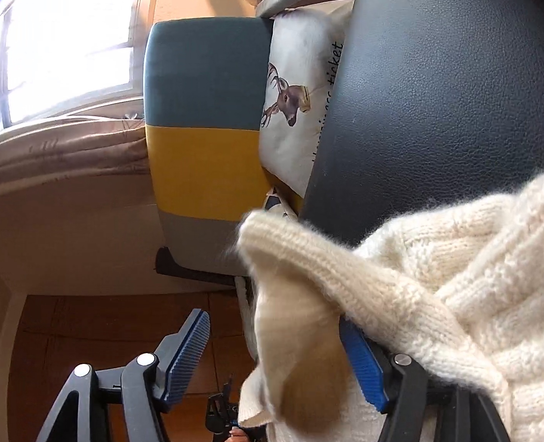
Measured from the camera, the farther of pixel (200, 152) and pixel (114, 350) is pixel (114, 350).
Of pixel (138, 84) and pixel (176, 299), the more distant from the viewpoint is pixel (176, 299).
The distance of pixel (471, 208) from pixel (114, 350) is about one hundred seventy-four centimetres.
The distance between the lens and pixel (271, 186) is eighty-eight centimetres.
